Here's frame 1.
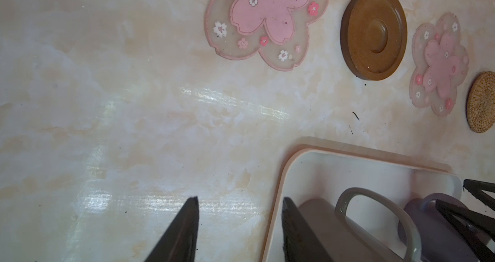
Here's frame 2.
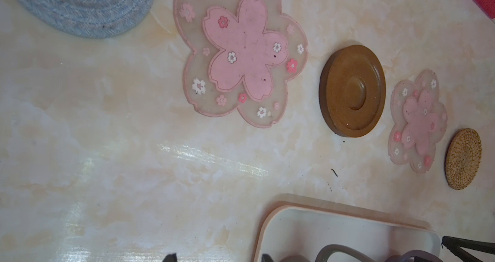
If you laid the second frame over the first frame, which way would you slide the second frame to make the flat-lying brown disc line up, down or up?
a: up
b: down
a
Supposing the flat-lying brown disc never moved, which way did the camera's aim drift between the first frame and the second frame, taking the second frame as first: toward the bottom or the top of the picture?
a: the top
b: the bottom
b
